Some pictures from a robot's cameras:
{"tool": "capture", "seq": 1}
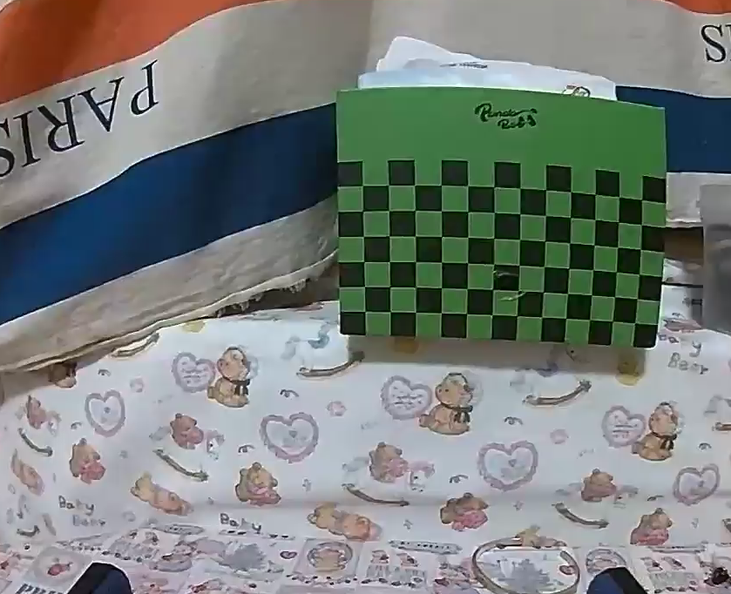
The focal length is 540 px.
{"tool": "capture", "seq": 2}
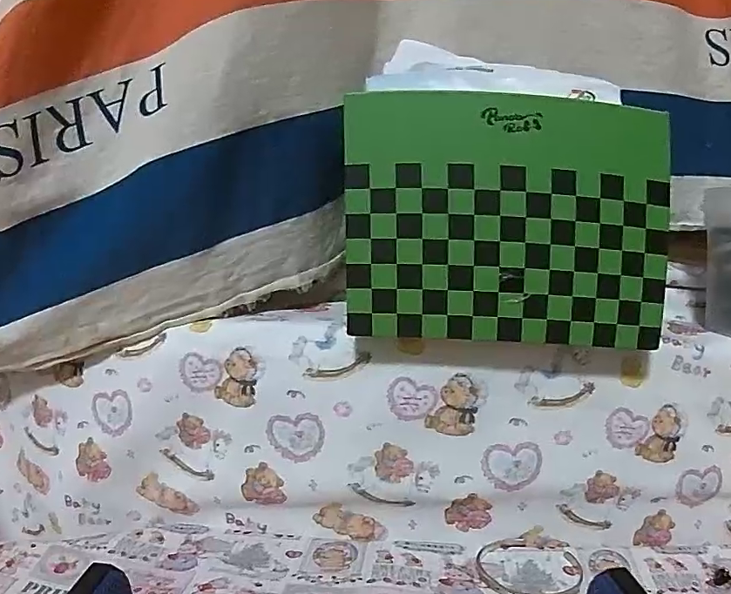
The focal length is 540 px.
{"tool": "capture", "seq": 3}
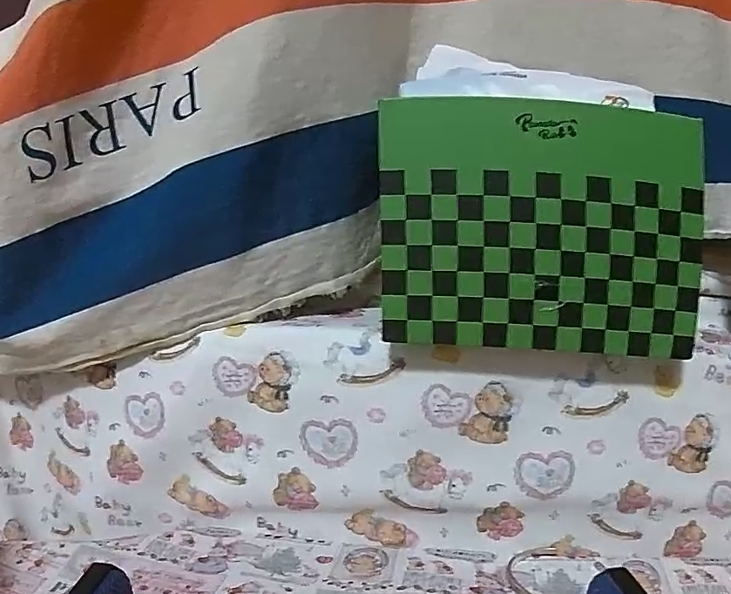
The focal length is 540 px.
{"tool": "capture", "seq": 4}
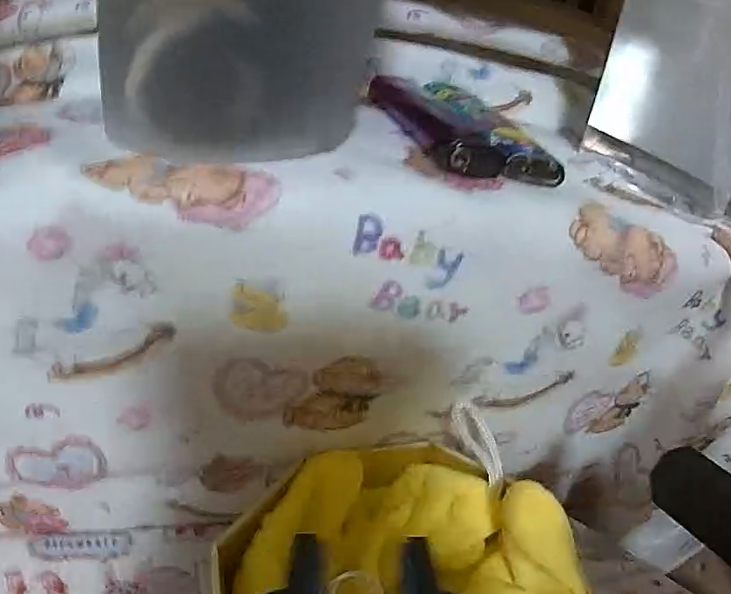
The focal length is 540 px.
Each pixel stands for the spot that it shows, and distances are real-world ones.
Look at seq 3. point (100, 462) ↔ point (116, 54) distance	290mm.
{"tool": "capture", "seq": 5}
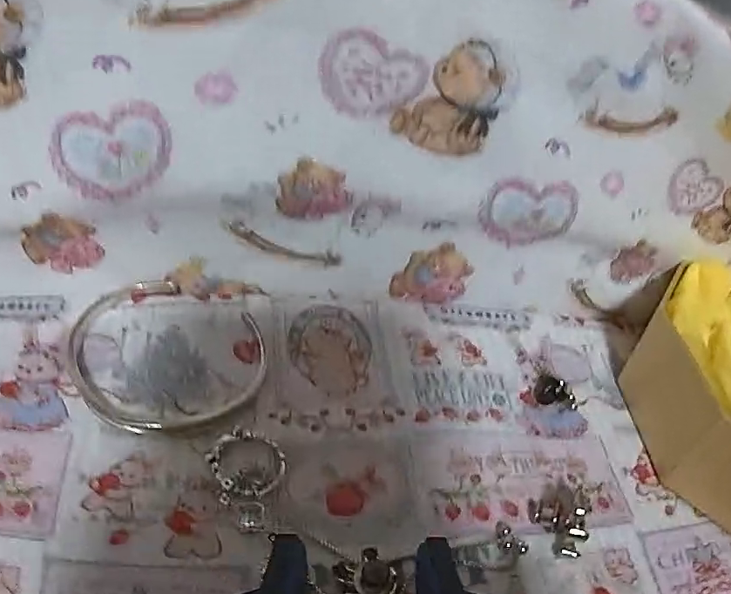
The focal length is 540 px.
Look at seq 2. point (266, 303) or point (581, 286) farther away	Point (266, 303).
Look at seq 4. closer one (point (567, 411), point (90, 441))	Point (90, 441).
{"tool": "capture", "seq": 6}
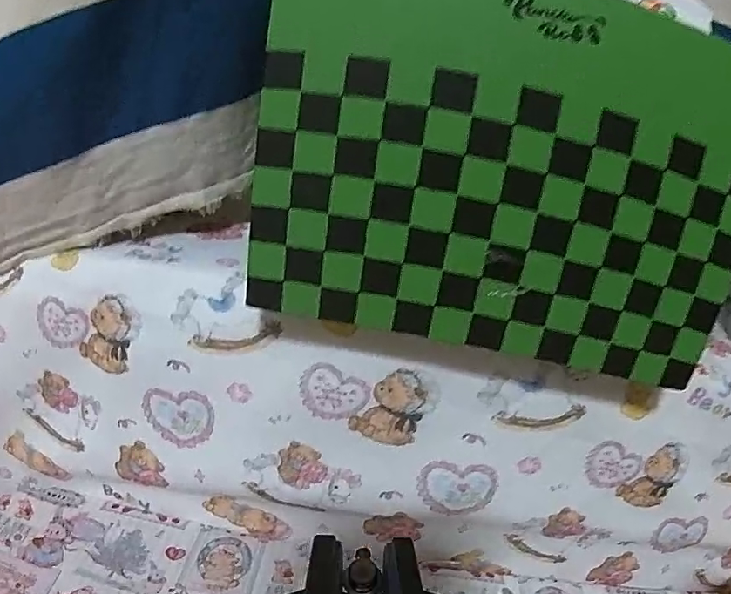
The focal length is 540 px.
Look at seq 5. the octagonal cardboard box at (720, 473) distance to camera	144mm.
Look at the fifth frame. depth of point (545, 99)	150mm.
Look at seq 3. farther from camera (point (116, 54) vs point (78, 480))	Point (78, 480).
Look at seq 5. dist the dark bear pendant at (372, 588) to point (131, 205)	131mm.
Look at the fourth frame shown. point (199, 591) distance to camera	172mm.
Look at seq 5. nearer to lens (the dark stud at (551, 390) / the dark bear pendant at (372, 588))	The dark bear pendant.
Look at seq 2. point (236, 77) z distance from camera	300mm.
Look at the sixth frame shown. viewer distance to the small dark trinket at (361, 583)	120mm.
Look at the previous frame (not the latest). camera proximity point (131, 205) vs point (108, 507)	Point (108, 507).
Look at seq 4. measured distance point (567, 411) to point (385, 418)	73mm.
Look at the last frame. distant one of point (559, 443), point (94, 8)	Point (559, 443).
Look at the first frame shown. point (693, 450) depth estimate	284mm.
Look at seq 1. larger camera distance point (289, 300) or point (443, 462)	Point (289, 300).
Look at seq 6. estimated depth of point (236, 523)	267mm.
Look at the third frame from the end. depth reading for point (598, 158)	198mm.
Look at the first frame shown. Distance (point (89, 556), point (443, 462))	242mm.
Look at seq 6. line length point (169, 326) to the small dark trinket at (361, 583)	143mm.
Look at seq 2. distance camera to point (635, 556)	285mm.
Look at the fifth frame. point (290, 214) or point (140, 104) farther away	Point (290, 214).
